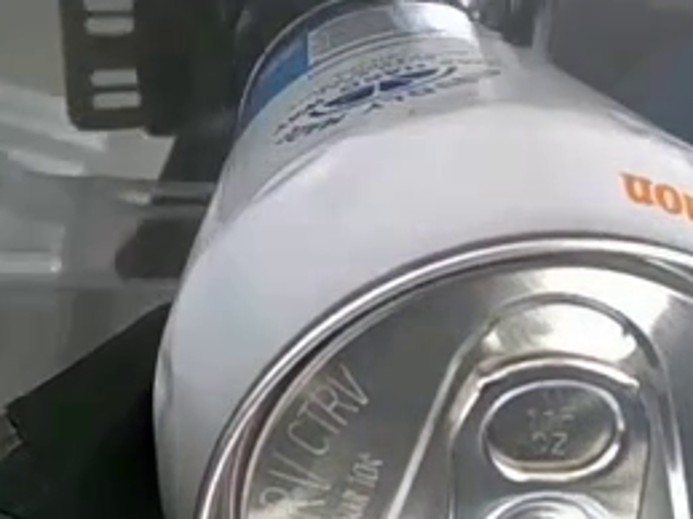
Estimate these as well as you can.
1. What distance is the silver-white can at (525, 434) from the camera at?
about 2.8 inches
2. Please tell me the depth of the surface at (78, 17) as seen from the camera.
about 6.8 inches
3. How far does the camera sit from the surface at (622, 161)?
about 2.7 inches
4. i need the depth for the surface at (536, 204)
about 2.5 inches
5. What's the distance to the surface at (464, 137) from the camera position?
about 2.8 inches
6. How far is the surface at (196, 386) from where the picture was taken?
about 2.8 inches
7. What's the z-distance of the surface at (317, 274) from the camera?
about 2.6 inches
